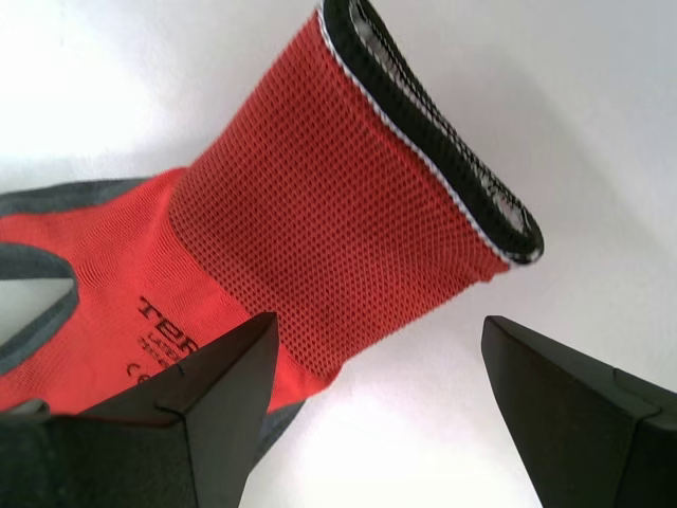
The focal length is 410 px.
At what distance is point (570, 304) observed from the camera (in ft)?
0.427

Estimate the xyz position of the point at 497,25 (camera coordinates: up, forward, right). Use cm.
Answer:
(6.5, 11.5, 4.3)

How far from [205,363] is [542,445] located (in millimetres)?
66

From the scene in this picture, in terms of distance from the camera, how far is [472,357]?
14.1 centimetres

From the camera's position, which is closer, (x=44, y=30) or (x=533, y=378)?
(x=533, y=378)

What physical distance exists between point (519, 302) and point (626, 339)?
0.037 meters

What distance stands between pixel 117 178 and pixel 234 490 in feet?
0.373

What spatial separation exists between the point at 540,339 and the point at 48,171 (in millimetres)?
167

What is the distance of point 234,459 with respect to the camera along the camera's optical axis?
3.01 inches

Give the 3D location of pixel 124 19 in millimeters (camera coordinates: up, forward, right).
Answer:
(76, 130, -71)

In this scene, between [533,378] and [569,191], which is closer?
[533,378]

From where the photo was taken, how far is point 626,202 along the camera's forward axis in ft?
0.397

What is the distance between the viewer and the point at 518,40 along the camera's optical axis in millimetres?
115

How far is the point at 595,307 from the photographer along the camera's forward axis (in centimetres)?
13.0

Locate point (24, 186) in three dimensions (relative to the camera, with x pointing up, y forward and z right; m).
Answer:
(0.025, 0.148, -0.117)

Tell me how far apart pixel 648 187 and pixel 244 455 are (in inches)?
5.14

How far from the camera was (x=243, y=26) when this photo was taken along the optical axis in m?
0.126

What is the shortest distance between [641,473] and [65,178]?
0.581ft

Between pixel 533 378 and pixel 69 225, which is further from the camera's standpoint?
pixel 69 225

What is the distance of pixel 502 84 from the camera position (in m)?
0.118

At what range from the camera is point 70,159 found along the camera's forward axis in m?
0.144
